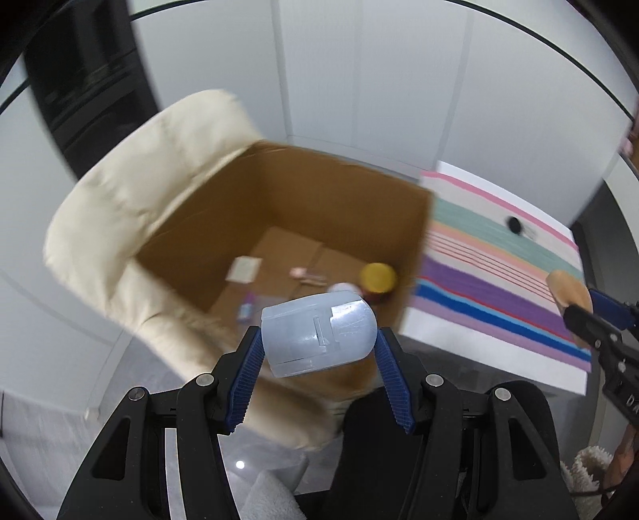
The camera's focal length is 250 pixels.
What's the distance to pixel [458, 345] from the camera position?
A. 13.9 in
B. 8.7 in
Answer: A.
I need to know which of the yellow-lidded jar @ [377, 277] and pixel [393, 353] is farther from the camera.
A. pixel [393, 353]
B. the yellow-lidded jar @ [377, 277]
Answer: B.
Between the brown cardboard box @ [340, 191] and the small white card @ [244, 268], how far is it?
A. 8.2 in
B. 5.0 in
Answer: A.
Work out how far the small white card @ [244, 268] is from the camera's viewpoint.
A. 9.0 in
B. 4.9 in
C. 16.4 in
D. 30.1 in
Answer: C.
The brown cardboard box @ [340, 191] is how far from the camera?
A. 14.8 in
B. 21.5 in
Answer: A.
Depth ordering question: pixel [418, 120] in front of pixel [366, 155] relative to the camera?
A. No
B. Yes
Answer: B.
